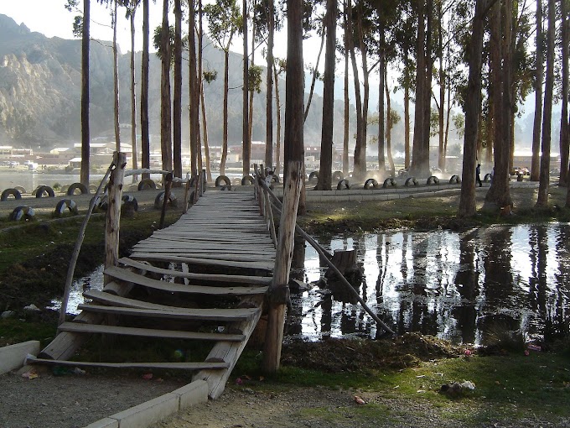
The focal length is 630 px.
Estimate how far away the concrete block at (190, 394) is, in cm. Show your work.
Opposite edges: (178, 400), (208, 389)
Real size ~ 23.3 cm
Apparent size = sqrt((208 - 178)**2 + (400 - 389)**2) = 32 px
Distance = focal length * real size / apparent size = 630 * 23.3 / 32 = 458.7 cm
